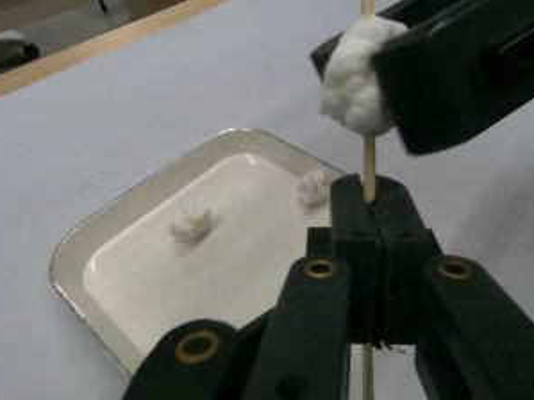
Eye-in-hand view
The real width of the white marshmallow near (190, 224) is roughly 0.8 inches.
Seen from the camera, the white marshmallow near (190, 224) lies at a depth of 8.5 inches.
